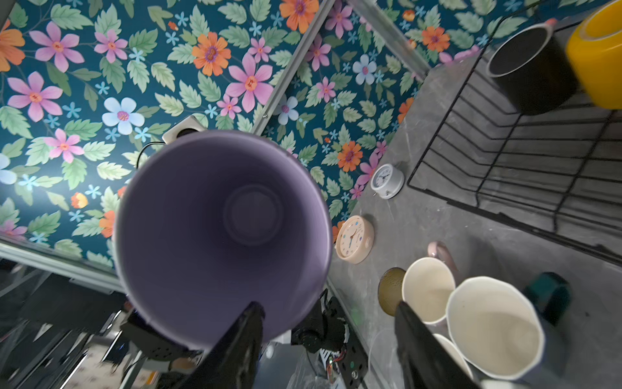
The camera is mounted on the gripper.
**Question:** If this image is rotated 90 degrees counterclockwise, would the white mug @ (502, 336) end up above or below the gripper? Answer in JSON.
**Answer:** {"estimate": "above"}

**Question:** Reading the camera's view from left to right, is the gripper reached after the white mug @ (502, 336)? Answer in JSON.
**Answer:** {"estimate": "no"}

